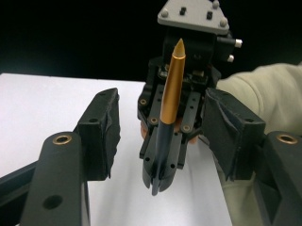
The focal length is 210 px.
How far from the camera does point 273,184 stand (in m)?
0.068

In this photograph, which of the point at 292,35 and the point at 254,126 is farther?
the point at 292,35

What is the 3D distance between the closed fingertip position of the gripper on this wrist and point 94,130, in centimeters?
4.5

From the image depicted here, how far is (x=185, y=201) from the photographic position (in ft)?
0.895

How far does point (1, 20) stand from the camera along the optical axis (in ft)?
3.134

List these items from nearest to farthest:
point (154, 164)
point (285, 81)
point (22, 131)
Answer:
point (154, 164) < point (285, 81) < point (22, 131)

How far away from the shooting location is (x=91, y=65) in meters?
1.024

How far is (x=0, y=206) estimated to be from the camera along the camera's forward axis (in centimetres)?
5.8

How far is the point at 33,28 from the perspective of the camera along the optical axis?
0.953 m

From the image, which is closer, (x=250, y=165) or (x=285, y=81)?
(x=250, y=165)

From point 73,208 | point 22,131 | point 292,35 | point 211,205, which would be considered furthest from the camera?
point 292,35

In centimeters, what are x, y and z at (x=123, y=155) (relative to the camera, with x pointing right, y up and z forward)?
(-4.5, -6.8, 33.2)

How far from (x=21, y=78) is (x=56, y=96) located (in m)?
0.138

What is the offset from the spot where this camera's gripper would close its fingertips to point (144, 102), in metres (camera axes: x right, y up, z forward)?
(-0.014, 0.012, 0.071)

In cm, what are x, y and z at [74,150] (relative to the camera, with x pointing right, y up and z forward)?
(-2.6, -1.3, 6.8)

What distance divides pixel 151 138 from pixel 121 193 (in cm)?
15.7

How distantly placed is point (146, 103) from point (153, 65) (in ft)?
0.161

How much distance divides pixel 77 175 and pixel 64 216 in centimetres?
1.3

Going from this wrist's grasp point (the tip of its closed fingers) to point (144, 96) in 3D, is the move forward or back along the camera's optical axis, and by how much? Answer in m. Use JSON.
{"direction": "forward", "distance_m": 0.072}

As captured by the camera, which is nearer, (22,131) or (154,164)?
(154,164)

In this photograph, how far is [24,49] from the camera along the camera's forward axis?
1.022 metres

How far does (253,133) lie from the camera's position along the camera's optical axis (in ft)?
0.247

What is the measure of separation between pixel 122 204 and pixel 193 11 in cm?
23.4

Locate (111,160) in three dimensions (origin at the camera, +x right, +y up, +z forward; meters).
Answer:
(-0.018, -0.021, 0.090)

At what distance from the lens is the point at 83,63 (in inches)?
40.23

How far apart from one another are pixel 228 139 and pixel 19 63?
49.86 inches

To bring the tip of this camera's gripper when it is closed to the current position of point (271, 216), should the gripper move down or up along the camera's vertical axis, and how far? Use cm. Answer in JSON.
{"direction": "down", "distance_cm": 3.1}
